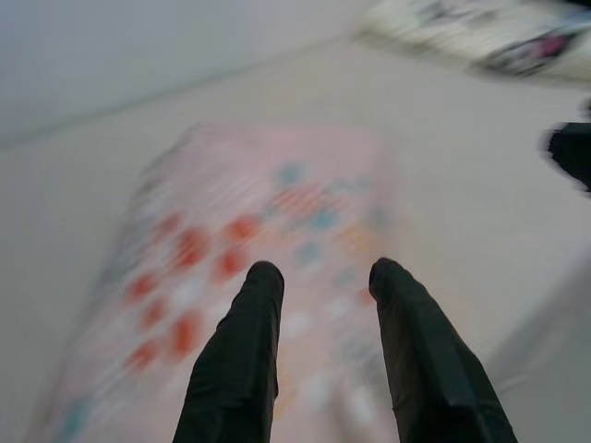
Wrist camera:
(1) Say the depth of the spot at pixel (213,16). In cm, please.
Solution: 84.1
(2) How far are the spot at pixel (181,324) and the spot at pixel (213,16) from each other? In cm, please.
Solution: 76.5
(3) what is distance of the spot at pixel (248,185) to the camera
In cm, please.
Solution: 41.6
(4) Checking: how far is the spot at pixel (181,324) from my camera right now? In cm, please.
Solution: 31.5
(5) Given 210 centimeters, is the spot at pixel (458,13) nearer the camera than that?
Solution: Yes
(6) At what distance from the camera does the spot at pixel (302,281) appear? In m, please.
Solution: 0.342
